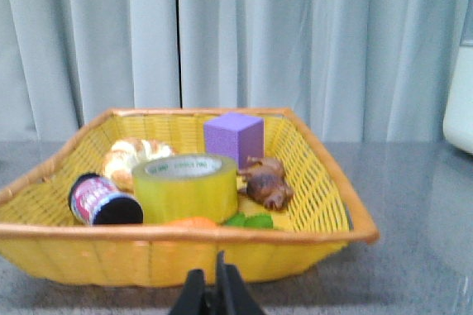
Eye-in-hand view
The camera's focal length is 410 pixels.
gripper pushed 30 cm where it points... still short of the purple cube?
yes
How far does the hand have to reach forward to get level with the tape? Use cm.
about 25.7 cm
Distance of the croissant-looking pastry near [128, 151] from the gripper fingertips? Use cm.
about 41.0 cm
Is the tape left or right of the robot hand?
left
With 70 cm more along my pointing direction, would I still be short of the brown toy animal?
no
How far apart sideways are the gripper tips and the brown toy animal, and in what direction? Use cm.
right: 6.2 cm
